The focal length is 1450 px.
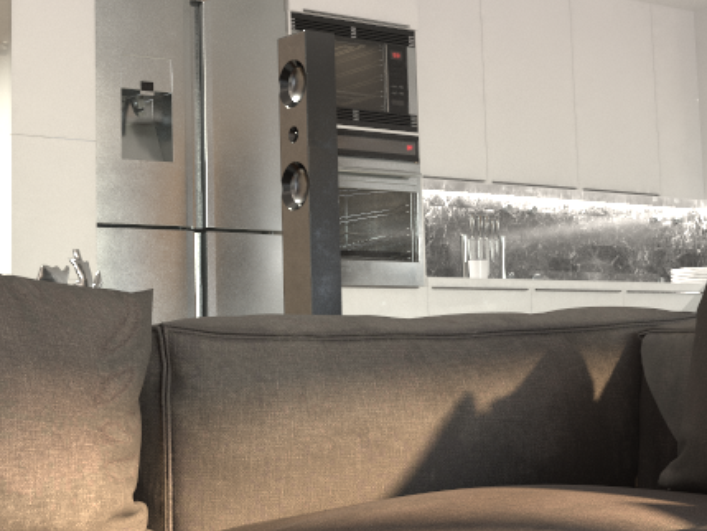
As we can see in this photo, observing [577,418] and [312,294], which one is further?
[312,294]

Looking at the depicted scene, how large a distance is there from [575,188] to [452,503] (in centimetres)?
547

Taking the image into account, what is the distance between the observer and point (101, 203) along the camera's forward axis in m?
5.29

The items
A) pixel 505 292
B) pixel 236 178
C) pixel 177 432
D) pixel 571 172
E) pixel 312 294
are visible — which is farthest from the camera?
pixel 571 172

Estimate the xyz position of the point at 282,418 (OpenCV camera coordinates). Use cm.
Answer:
(-10, 22, 207)

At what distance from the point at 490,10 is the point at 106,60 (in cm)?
227

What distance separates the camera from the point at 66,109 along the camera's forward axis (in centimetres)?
522

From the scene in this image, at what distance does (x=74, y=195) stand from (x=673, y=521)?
3.89m

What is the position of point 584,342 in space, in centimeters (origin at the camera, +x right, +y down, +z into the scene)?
(38, 12, 238)

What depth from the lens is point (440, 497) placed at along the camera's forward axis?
1.89 metres

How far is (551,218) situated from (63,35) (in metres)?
3.15

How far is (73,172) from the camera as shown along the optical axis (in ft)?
17.1

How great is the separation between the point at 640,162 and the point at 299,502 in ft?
18.7

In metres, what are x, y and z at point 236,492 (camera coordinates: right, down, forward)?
(-0.16, 0.32, 2.04)

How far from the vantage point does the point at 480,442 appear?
2.18 metres

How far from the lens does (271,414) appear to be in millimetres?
2064

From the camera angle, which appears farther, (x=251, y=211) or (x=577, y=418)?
(x=251, y=211)

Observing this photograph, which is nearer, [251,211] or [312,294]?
[312,294]

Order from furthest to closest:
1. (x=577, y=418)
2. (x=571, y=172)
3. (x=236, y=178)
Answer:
(x=571, y=172), (x=236, y=178), (x=577, y=418)

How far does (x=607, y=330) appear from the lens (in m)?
2.42

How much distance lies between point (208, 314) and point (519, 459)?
11.2ft

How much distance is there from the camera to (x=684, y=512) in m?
1.65

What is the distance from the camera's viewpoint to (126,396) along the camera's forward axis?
182cm
